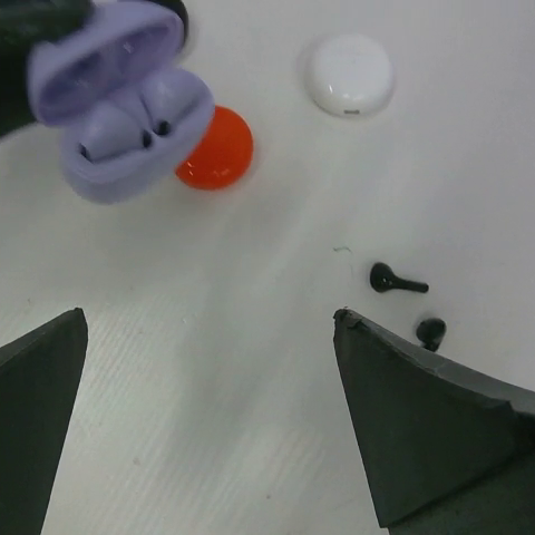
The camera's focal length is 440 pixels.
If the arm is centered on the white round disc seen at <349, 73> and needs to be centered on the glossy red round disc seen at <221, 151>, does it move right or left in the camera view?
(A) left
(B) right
(A)
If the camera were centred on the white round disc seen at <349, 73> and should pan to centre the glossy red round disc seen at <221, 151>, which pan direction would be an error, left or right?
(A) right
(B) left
(A)
